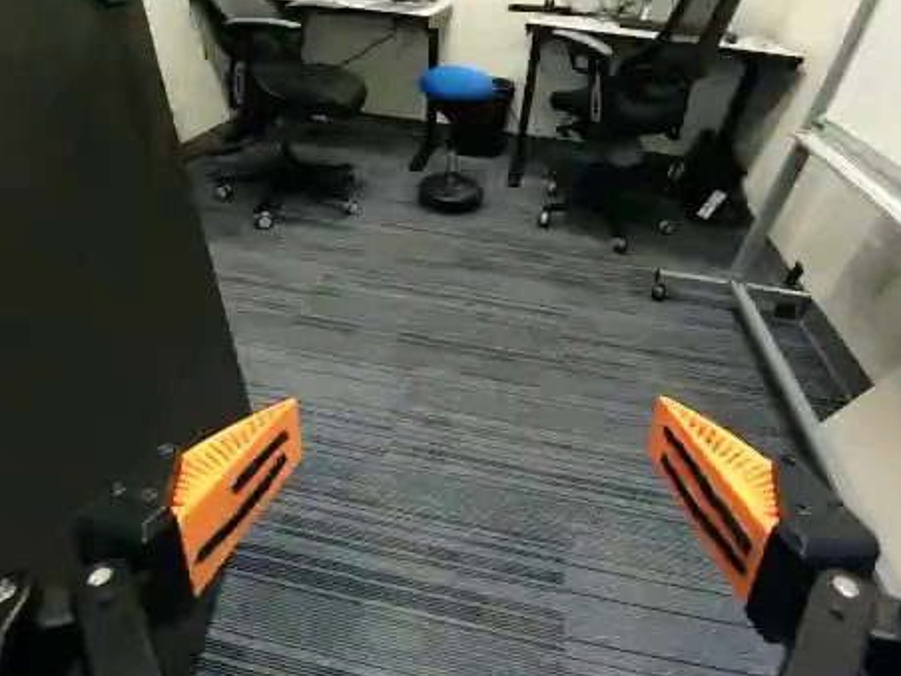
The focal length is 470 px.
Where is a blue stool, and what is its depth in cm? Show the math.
Pixel: (459, 92)
Opposite edges: (456, 212), (458, 67)
Size in pixels = sqrt((458 - 456)**2 + (212 - 67)**2) = 145 px
Physical size ~ 61.4 cm
Distance from the camera = focal length * physical size / size in pixels = 470 * 61.4 / 145 = 199.0 cm
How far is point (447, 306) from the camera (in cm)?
168.9
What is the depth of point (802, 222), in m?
1.896
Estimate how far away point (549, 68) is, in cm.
271.6
